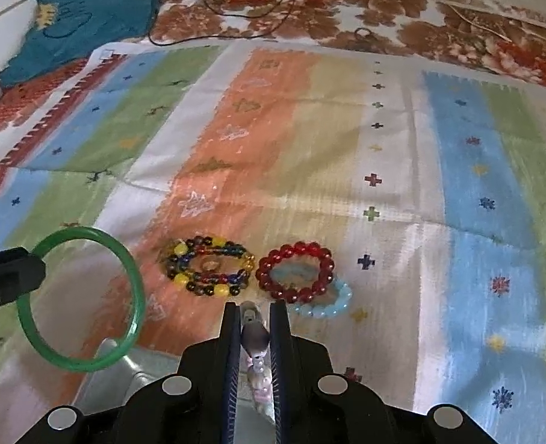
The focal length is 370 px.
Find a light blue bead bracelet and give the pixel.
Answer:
(331, 303)

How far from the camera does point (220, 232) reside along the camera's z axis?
381 millimetres

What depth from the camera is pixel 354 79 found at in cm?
57.8

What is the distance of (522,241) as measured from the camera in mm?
342

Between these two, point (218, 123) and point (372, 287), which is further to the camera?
point (218, 123)

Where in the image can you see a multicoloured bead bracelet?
(207,273)

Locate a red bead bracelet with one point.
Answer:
[298,270]

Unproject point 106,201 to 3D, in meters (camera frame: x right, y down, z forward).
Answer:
(-0.198, -0.025, 0.411)

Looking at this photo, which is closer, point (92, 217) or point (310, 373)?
point (310, 373)

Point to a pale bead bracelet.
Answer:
[256,345]

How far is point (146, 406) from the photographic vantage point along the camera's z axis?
6.8 centimetres

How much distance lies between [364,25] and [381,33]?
0.04 metres

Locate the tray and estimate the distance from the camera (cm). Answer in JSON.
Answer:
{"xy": [135, 375], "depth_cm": 26.3}

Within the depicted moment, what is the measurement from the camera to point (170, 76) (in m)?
0.62

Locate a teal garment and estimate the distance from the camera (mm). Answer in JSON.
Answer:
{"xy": [87, 2], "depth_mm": 767}

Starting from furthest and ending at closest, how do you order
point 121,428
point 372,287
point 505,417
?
point 372,287
point 505,417
point 121,428

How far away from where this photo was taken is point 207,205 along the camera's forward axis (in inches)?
15.98

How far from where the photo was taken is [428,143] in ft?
1.49

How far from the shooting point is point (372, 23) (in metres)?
0.72

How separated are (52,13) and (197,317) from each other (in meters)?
0.97

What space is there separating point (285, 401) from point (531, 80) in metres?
0.82

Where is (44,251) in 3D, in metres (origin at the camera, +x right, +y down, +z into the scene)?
(-0.118, 0.015, 0.166)
